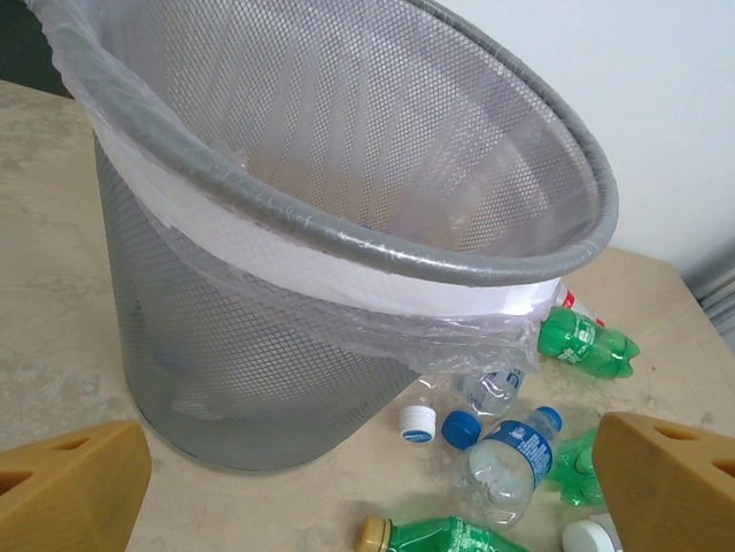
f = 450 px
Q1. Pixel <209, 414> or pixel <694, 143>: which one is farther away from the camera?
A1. Pixel <694, 143>

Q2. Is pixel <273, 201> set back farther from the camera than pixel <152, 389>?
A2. No

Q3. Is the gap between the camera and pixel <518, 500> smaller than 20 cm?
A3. No

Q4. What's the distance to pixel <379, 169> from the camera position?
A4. Roughly 36.9 cm

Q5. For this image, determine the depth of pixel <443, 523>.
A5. Roughly 33.2 cm

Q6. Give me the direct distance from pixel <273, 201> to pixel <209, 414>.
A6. Roughly 19.1 cm

